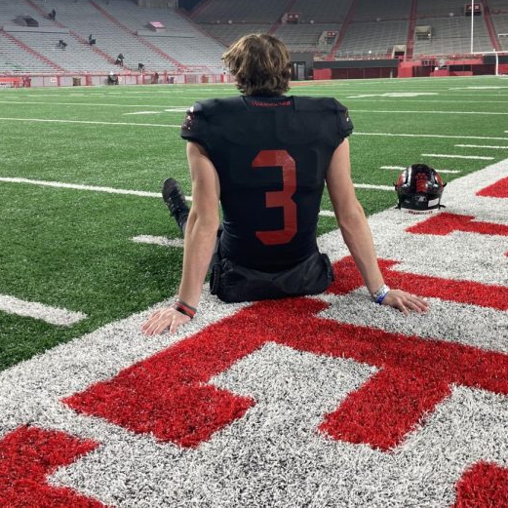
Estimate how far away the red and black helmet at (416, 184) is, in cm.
417.2
